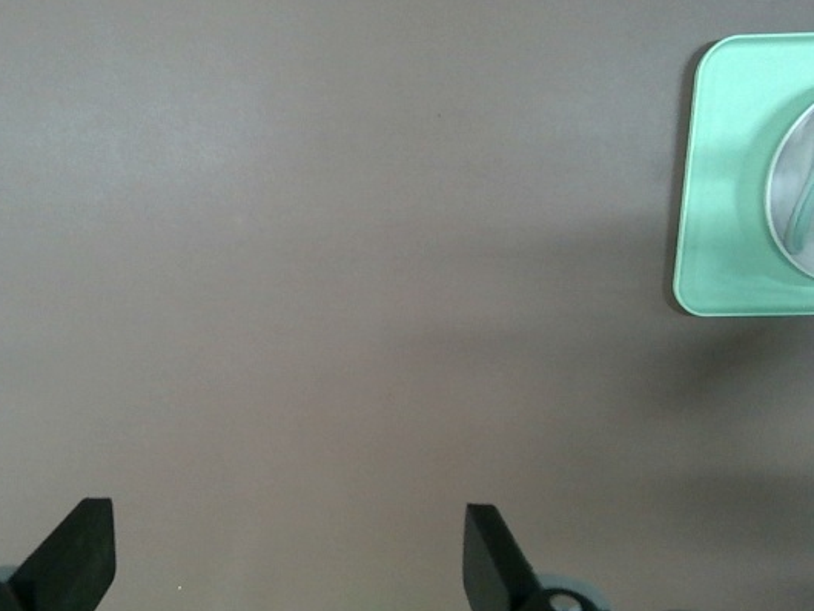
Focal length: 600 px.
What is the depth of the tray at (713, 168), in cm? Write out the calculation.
Actual span ≈ 26.9 cm
Opposite edges: (744, 36), (744, 315)
Apparent span = 315 − 36 = 279 px
Distance = focal length × actual span ÷ apparent span = 600 × 26.9 ÷ 279 = 57.8 cm
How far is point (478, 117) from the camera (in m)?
0.575
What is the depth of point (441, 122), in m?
0.577
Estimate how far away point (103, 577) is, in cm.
14.6
